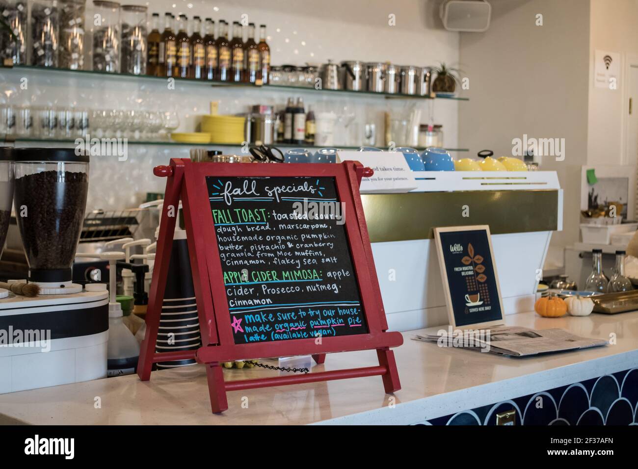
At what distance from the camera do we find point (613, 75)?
18.0ft

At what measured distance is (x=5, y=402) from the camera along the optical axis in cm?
148

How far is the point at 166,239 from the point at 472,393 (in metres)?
0.79

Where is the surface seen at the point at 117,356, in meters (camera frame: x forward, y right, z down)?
(1.77, -0.50, 0.30)

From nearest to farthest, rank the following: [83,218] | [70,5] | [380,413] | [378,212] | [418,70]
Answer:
1. [380,413]
2. [83,218]
3. [378,212]
4. [70,5]
5. [418,70]

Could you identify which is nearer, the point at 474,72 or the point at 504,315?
the point at 504,315

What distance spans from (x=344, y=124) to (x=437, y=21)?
146 cm

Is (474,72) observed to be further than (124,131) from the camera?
Yes

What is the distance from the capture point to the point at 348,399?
1534 mm

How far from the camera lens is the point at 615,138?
554 centimetres

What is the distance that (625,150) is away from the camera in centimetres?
564

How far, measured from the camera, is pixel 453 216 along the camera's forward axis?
2.38 metres

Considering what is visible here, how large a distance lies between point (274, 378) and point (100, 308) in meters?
0.47

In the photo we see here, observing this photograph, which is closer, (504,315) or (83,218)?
(83,218)

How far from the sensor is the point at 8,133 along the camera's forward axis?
393cm

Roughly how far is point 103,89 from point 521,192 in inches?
116

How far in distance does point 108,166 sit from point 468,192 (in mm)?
2894

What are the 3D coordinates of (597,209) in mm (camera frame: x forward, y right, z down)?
(5344, 2089, -186)

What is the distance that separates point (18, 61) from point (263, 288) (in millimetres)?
3091

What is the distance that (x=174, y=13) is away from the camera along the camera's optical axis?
472 centimetres

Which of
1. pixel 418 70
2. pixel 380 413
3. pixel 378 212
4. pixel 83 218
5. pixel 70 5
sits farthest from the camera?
pixel 418 70

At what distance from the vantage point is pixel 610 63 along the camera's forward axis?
5.45m

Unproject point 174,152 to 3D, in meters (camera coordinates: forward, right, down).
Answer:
(4.87, -0.99, -0.56)
